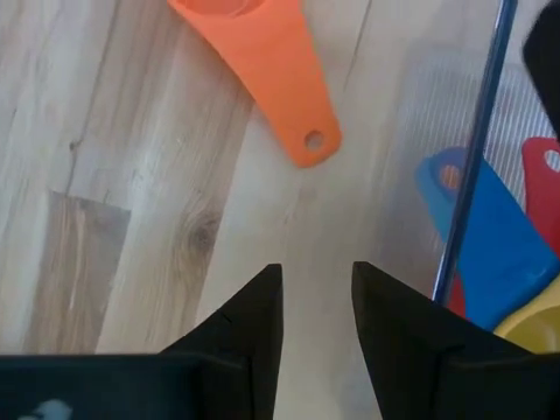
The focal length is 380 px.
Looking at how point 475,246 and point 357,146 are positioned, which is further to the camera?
point 357,146

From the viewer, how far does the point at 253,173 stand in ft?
0.630

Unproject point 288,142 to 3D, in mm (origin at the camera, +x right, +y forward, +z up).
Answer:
(4, 184, 33)

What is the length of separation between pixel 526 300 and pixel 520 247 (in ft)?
0.065

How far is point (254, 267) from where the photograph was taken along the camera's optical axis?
7.59 inches

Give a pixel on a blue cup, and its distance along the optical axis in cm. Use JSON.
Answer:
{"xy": [489, 233], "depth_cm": 14.3}

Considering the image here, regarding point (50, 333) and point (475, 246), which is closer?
point (475, 246)

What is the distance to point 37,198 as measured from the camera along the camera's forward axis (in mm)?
183

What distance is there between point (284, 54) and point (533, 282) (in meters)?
0.138

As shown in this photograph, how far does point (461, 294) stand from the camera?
142 millimetres

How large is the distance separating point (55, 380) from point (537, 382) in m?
0.048

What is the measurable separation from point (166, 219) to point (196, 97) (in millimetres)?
63

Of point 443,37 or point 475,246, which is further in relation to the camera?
point 443,37

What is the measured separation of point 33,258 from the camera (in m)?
0.183

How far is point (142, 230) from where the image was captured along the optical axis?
0.615 ft

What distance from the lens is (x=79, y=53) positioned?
18.4 cm

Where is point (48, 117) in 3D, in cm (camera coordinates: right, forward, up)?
(-11.2, 18.3, 4.5)

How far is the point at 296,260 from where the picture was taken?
0.194m
